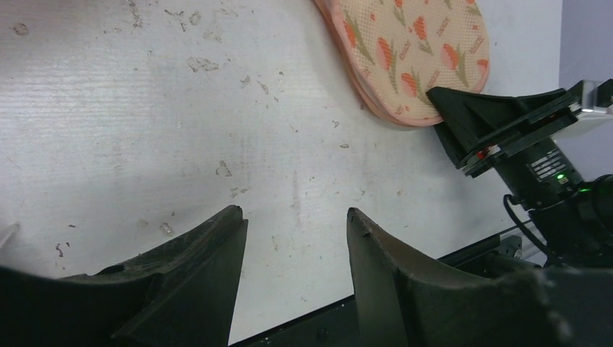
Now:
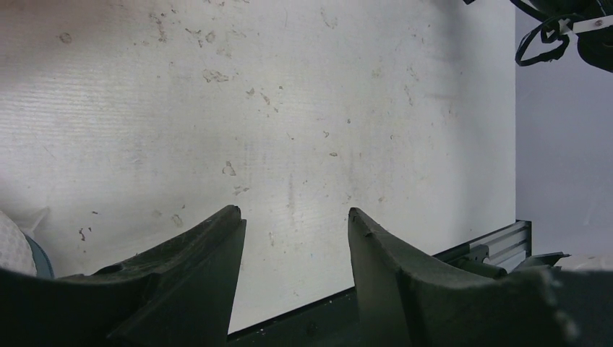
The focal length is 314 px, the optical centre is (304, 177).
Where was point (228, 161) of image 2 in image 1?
[222, 160]
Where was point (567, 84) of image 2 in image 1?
out of view
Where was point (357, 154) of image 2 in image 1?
[372, 144]
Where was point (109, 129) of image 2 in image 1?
[82, 133]
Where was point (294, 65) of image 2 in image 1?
[296, 46]
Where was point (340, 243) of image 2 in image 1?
hidden
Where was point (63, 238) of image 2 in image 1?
[38, 255]
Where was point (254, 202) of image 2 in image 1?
[254, 204]
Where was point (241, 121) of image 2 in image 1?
[235, 114]
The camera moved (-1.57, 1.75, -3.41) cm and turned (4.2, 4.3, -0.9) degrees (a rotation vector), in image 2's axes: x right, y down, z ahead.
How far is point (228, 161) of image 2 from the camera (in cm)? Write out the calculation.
In image 1: (222, 160)
Lens distortion: small
With the camera's turn undone = (222, 160) rotated by (-4.2, -4.3, 0.9) degrees = (197, 181)
Parallax in x = 197 − 228 = -31 px
Pixels from centre = 197 − 304 = -107 px
Depth = (focal length × move right − pixels from centre × move ahead) ÷ parallax = (314 × (-1.57) − (-107) × (-3.41)) ÷ (-31) = (-492.98 − 364.87) ÷ (-31) = -857.85 ÷ (-31) = 27.7 cm
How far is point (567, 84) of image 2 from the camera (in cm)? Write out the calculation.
In image 1: out of view, so can't triangulate
Estimated depth ≈ 60.5 cm
